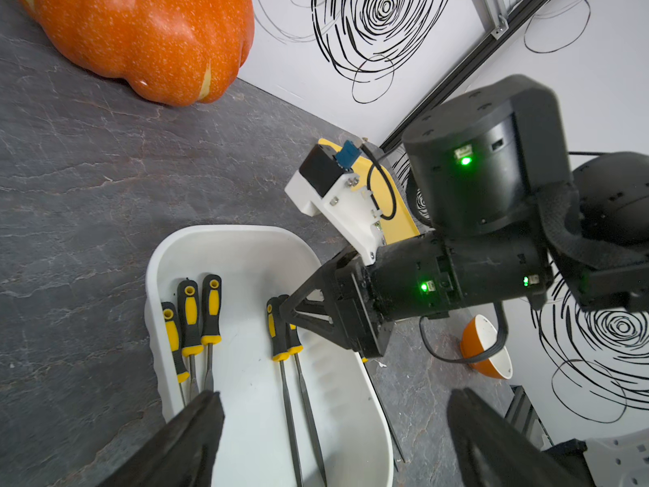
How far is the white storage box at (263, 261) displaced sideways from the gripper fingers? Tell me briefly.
80 mm left or so.
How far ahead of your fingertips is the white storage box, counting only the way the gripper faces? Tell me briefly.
Estimated 204 mm.
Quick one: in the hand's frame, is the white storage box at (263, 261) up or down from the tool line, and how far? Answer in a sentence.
It's 64 mm down.
